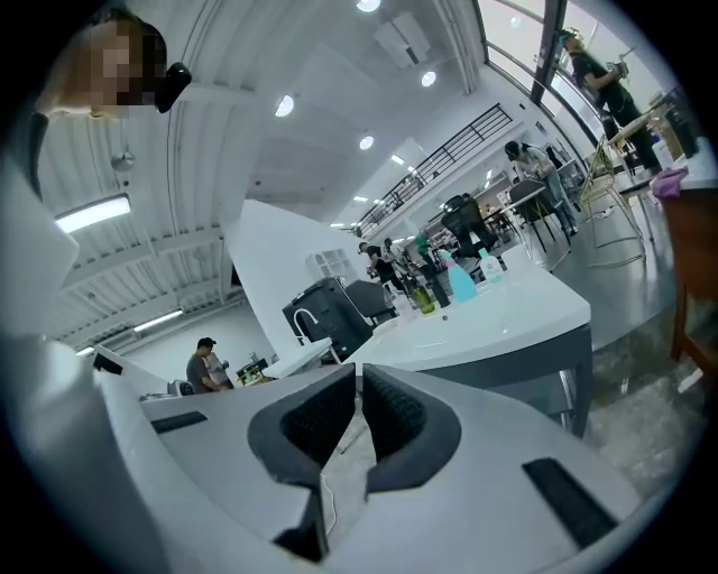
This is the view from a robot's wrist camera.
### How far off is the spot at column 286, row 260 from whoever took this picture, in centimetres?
About 301.8 centimetres.

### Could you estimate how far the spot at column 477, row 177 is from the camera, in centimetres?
About 452.8 centimetres.

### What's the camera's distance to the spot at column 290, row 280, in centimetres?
About 286.0 centimetres.

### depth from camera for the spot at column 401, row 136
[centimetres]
About 483.8 centimetres.

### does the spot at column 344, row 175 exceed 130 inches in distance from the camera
Yes.

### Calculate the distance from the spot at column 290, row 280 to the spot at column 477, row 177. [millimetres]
About 6541 millimetres.

